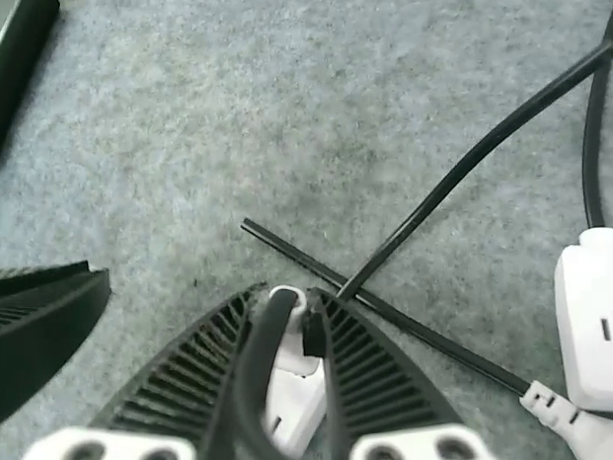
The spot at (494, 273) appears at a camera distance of 16.6 centimetres.
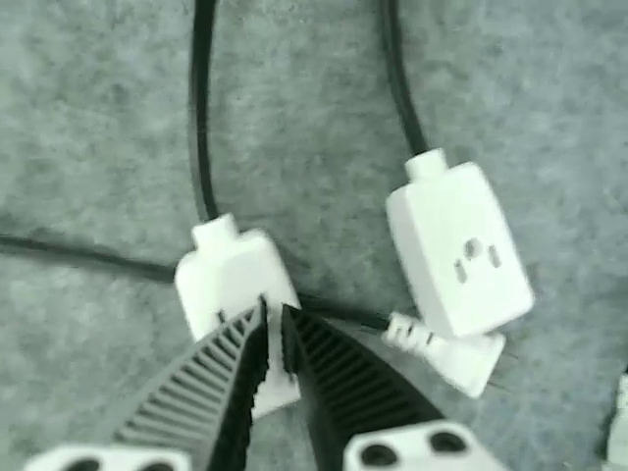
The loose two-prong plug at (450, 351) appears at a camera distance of 14.8 centimetres.
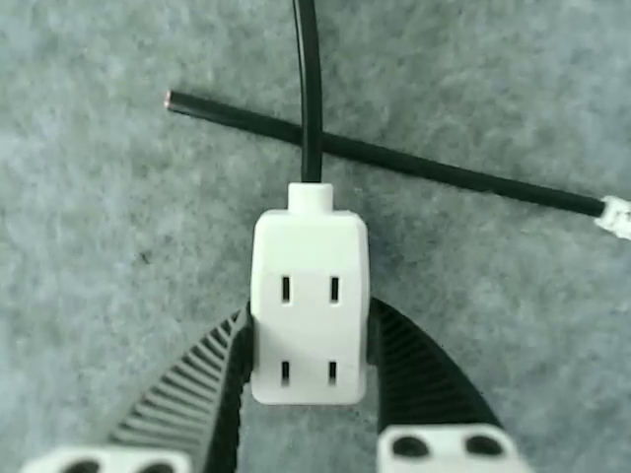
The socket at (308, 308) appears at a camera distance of 10.9 centimetres.
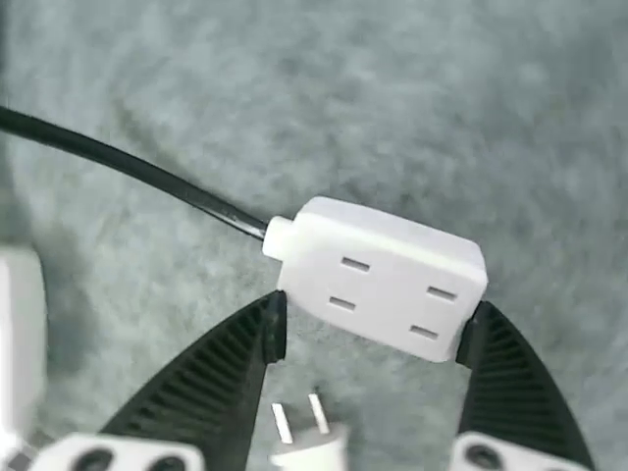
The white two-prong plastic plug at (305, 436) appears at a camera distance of 15.1 centimetres.
